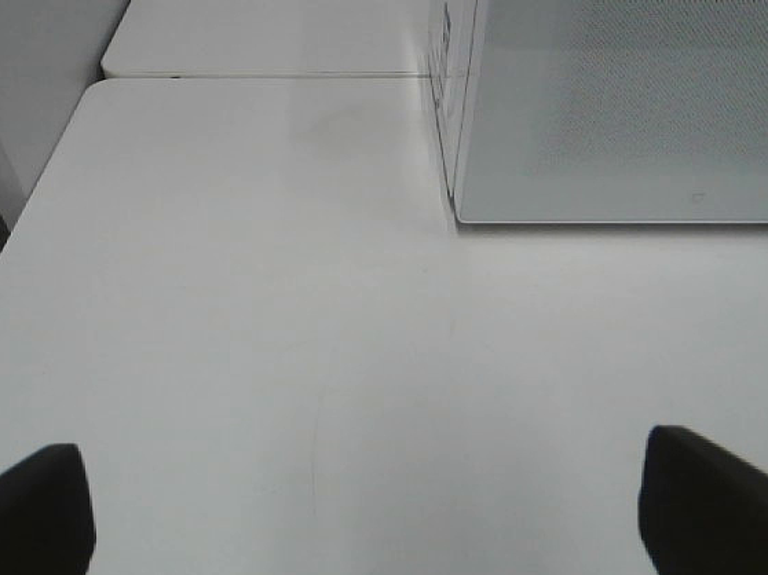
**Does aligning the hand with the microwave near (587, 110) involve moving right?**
yes

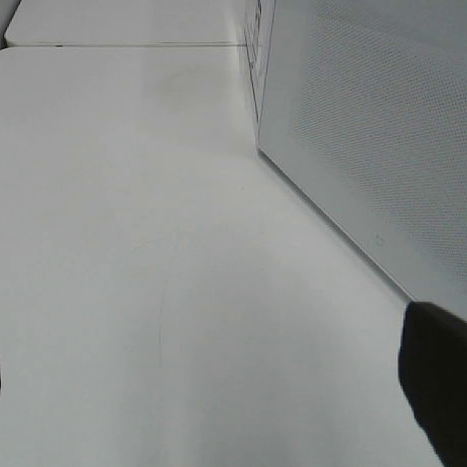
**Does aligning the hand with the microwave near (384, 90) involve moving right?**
yes

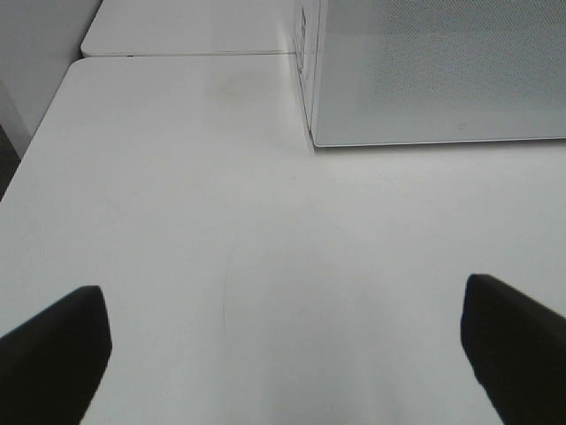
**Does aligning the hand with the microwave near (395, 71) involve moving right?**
yes

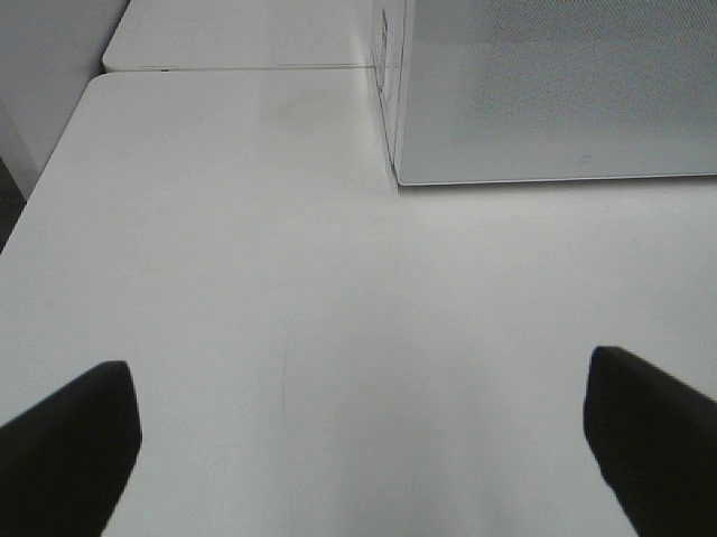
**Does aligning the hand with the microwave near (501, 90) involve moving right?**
yes

